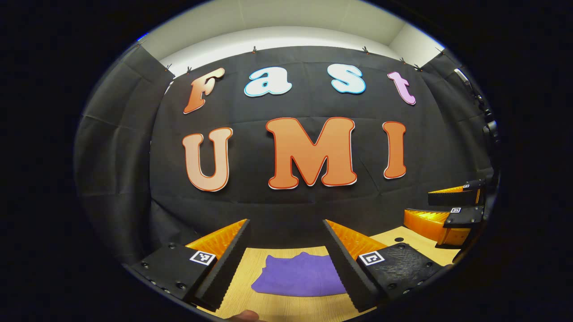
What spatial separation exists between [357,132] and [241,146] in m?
0.479

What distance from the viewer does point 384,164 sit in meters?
0.526

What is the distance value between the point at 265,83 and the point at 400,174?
2.645 ft

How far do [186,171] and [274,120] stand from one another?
0.494m

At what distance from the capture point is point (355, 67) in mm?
534

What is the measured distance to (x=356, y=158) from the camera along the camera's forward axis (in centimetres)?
53.8

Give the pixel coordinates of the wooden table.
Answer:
(239, 289)

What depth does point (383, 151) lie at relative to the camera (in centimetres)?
52.5

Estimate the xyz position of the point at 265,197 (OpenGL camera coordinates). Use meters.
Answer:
(-0.086, -0.157, -0.576)

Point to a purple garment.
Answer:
(297,279)

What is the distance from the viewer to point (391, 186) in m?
0.537

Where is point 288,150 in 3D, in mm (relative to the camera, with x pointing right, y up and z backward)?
(6, 55, -536)

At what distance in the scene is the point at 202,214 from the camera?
561mm

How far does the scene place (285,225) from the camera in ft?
1.921

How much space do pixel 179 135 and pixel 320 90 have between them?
737 millimetres

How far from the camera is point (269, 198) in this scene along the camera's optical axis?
1.894ft
